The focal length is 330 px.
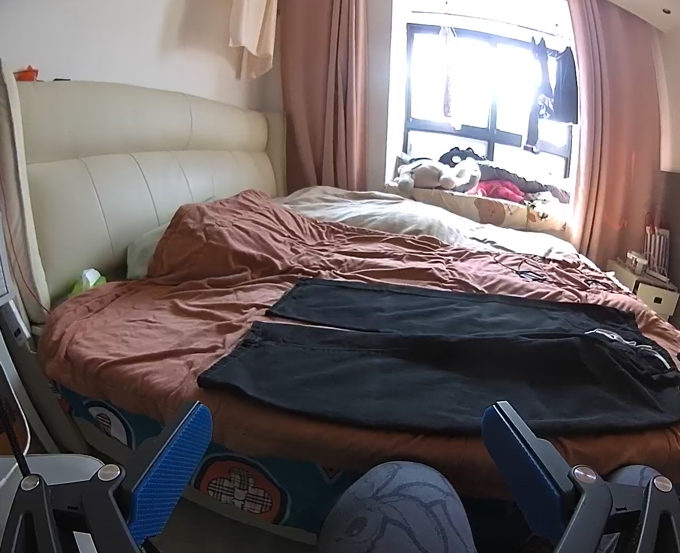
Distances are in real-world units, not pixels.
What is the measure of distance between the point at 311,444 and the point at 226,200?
3.198 feet

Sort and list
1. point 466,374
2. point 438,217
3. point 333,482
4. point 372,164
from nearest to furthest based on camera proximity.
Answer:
point 333,482 → point 466,374 → point 438,217 → point 372,164

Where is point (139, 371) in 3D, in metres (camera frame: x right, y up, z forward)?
(-0.314, -0.141, 0.423)

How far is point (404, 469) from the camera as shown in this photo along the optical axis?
0.27 metres

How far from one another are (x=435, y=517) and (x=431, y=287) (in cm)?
69.7

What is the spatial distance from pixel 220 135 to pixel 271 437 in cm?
144.3

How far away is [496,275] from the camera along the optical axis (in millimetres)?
912

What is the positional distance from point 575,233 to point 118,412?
2211 millimetres

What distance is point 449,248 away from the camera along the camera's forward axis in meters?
1.23

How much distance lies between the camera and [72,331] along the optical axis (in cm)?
49.2

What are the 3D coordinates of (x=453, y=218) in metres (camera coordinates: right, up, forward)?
(0.571, 0.303, 1.565)

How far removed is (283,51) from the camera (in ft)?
5.65

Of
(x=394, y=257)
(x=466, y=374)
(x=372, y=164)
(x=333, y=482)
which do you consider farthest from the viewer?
(x=372, y=164)

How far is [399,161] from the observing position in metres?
2.14

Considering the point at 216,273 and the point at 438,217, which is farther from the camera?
the point at 438,217

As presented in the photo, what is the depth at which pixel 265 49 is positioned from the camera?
1.28m

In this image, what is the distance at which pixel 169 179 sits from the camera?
1.05 m

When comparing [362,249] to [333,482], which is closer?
[333,482]

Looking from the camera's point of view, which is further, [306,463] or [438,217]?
[438,217]

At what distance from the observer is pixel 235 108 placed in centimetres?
150.6

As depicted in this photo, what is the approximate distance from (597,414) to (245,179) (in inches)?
66.57

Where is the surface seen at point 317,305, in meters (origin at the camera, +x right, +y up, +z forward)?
(-0.051, -0.063, 0.718)

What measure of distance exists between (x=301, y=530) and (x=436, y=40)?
2.94 m
